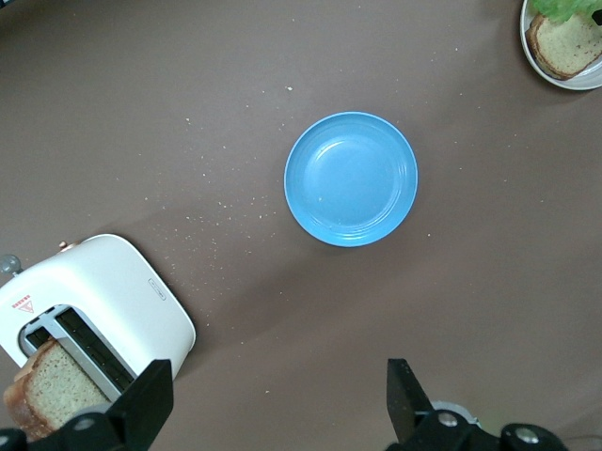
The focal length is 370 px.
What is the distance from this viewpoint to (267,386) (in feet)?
2.040

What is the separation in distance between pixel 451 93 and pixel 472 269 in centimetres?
28.1

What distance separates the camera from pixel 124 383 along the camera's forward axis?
443 millimetres

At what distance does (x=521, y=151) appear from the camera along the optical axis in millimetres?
564

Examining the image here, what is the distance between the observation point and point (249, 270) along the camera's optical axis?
58.0cm

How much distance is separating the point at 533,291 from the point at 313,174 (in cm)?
42.5

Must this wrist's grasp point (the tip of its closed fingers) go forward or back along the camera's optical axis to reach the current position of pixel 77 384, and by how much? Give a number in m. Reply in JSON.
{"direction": "forward", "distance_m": 0.251}

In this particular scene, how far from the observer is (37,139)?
1.713 feet

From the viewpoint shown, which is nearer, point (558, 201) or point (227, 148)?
point (227, 148)

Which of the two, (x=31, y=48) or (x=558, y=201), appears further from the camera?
(x=558, y=201)

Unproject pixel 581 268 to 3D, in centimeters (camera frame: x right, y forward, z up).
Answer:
(46.8, 60.8, -6.5)

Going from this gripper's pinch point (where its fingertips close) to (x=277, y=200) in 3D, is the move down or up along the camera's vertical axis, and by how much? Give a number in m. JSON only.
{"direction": "up", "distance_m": 0.107}

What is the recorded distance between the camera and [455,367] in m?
0.634

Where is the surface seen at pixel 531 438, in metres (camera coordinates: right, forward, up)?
(0.058, 0.092, -0.053)

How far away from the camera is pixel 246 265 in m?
0.578

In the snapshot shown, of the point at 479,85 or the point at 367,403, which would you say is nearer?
the point at 479,85

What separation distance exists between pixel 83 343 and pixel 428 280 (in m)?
0.500

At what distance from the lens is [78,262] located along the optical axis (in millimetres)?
426

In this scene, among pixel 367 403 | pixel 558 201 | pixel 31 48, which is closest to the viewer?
pixel 31 48

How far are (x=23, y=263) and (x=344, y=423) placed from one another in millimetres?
591

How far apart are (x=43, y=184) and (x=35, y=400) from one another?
1.041 ft

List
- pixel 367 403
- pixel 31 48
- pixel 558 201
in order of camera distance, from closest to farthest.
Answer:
pixel 31 48
pixel 558 201
pixel 367 403

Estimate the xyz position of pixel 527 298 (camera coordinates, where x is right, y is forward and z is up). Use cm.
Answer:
(37.9, 61.4, -11.7)

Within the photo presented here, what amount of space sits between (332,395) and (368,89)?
1.659 feet

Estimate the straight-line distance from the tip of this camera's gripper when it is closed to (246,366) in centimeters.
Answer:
48.7

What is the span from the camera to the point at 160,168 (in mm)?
540

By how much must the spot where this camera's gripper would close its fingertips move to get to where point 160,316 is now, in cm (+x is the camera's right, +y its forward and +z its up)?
(-18.8, 33.6, -5.7)
